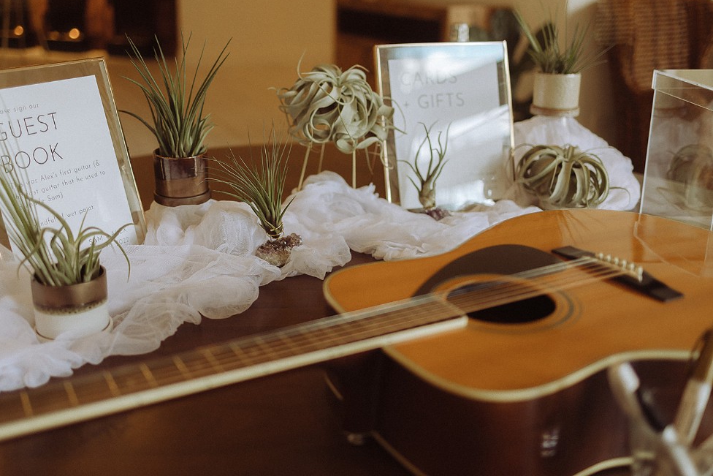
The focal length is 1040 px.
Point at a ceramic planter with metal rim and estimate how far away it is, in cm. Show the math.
Location: (71, 308)
Edges: (33, 313), (107, 303)
Apparent size = sqrt((107 - 33)**2 + (313 - 303)**2) = 75 px
Real size ~ 7.7 cm
Distance from the camera = focal length * real size / apparent size = 1040 * 7.7 / 75 = 106.8 cm
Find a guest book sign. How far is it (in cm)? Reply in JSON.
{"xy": [51, 145], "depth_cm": 127.6}
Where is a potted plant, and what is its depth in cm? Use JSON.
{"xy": [56, 260], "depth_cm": 113.9}
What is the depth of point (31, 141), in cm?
125.8
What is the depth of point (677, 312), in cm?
106.7
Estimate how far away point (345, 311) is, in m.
1.05
